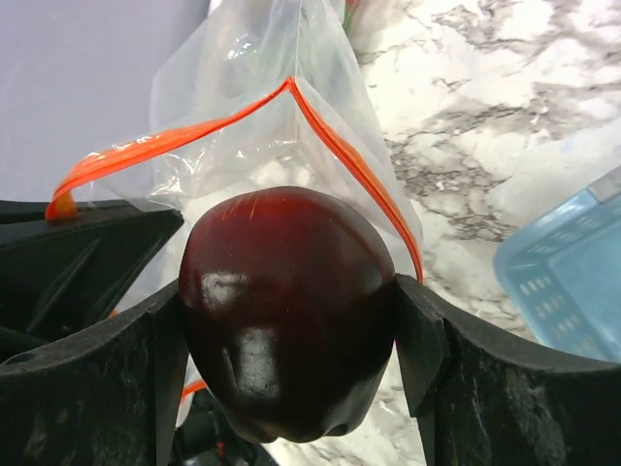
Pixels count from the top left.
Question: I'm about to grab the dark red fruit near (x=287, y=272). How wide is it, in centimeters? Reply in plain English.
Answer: The estimated width of the dark red fruit near (x=287, y=272) is 7 cm.

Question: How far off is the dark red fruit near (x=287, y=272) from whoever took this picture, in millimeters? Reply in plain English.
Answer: The depth of the dark red fruit near (x=287, y=272) is 105 mm.

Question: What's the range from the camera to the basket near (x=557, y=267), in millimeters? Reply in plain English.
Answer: The basket near (x=557, y=267) sits 273 mm from the camera.

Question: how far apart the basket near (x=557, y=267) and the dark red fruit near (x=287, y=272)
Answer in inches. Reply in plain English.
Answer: The basket near (x=557, y=267) and the dark red fruit near (x=287, y=272) sit about 10 in from each other.

